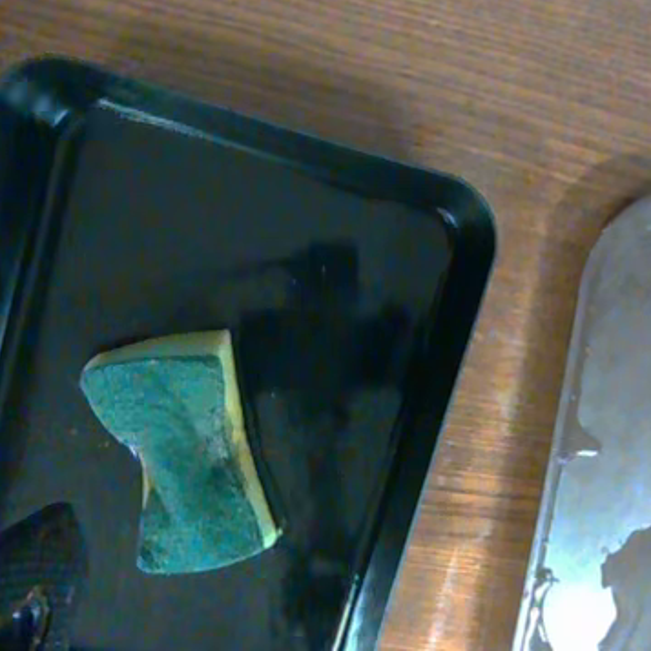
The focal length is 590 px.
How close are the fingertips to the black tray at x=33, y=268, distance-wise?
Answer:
0.217 metres.
